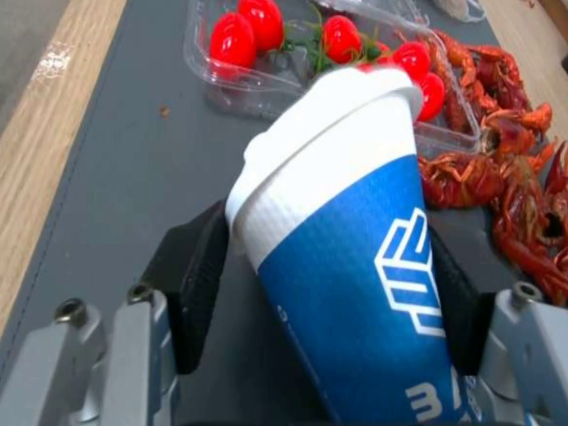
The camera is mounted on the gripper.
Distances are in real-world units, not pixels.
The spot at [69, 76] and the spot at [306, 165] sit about 16 cm from each other.
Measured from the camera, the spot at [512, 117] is 24 cm away.
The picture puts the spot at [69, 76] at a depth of 18 cm.
